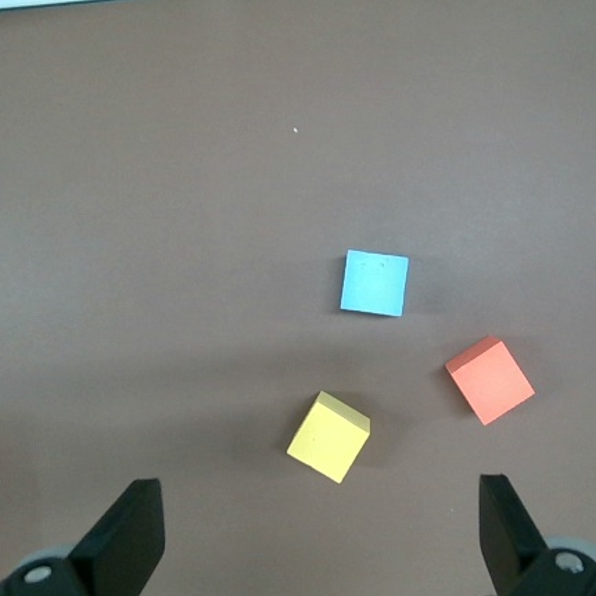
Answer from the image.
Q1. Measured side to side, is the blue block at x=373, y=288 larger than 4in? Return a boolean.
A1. false

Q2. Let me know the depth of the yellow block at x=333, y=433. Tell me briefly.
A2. The estimated depth of the yellow block at x=333, y=433 from the camera is 20.9in.

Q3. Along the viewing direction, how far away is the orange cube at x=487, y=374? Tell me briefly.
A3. The orange cube at x=487, y=374 sits 21.1in from the camera.

